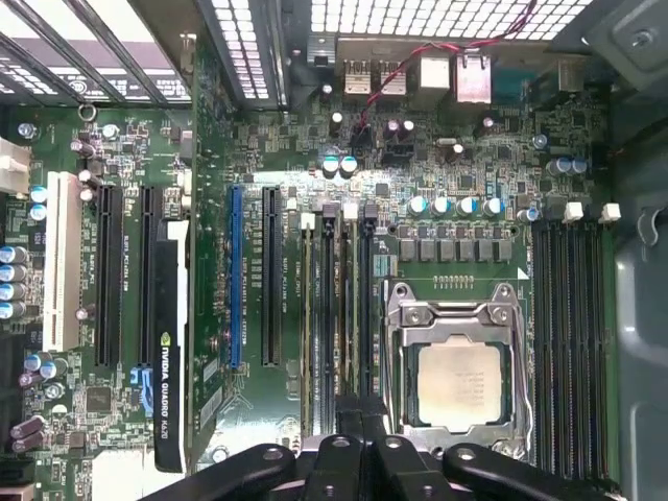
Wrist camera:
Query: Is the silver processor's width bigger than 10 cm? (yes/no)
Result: no
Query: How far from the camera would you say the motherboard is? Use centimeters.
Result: 21.7
